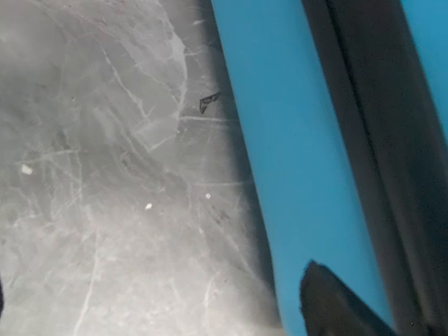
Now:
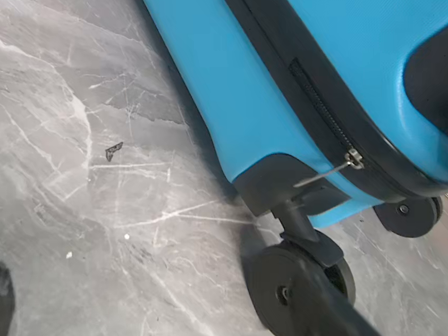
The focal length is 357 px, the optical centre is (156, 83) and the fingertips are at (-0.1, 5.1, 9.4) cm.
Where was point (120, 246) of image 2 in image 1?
[199, 204]
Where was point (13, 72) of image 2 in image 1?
[113, 1]
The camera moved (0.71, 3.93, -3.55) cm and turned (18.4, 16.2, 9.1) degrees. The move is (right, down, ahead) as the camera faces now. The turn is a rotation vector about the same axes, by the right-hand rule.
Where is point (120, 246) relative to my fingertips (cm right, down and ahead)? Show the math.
In image 1: (199, 204)
Lens distortion: small
Corrected for the turn = (199, 204) rotated by (-18.4, -16.2, -9.1) degrees = (128, 351)
Disparity in y = 351 − 246 = 105 px
Pixels from centre = 351 − 83 = 268 px
Depth = (focal length × move down − pixels from centre × move ahead) / disparity = (357 × 3.93 − 268 × (-3.55)) / 105 = (1403.01 − (-951.4)) / 105 = 2354.41 / 105 = 22.4 cm
Right of the camera ≈ -2.2 cm
Down from the camera ≈ 9.5 cm
Offset = (right, down, depth) − fingertips = (-2.2, 9.5, 22.4) − (-0.1, 5.1, 9.4) = (-2.1, 4.4, 13.0) cm
Is that point where the fingertips would close? no
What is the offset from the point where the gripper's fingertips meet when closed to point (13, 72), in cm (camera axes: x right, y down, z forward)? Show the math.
In image 1: (113, 1)
Lens distortion: small, but non-square pixels can throw off triangulation
Depth ≈ 24.5 cm
Right of the camera = (x − centre x) × depth / focal length = (13 − 156) × 24.5 / 357 = -9.8 cm
Down from the camera = (y − centre y) × depth / focal length = (72 − 83) × 24.5 / 357 = -0.8 cm
Offset = (right, down, depth) − fingertips = (-9.8, -0.8, 24.5) − (-0.1, 5.1, 9.4) = (-9.7, -5.9, 15.1) cm
Is that point where the fingertips would close? no
